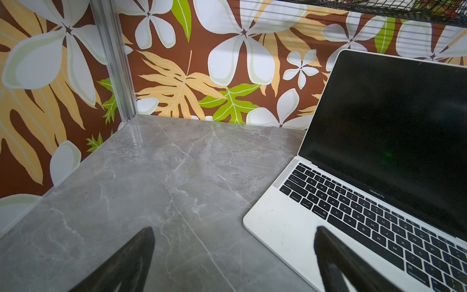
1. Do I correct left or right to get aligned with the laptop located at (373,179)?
right
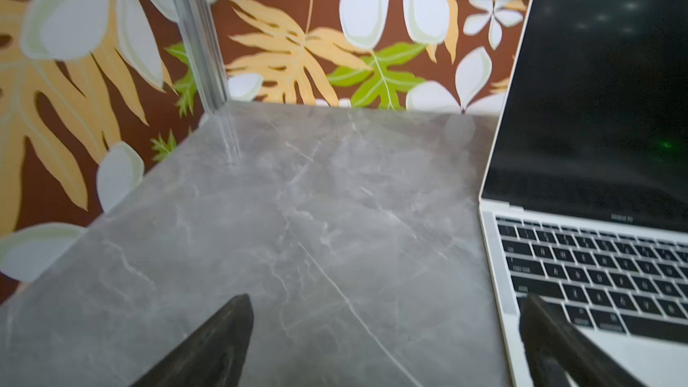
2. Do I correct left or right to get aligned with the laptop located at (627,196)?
right
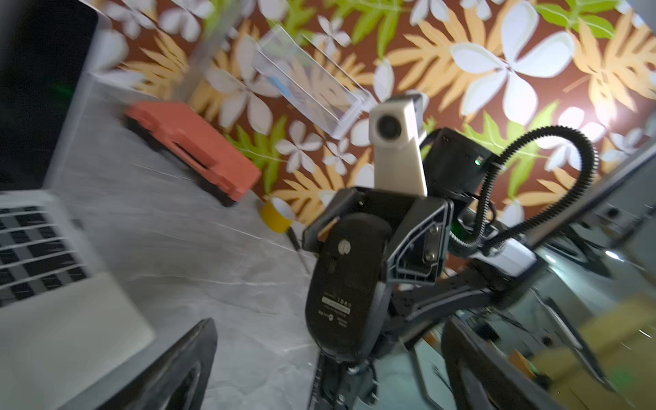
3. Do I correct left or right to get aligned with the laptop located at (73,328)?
left
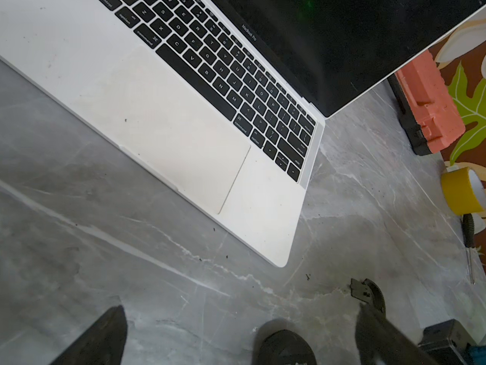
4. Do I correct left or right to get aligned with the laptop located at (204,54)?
left
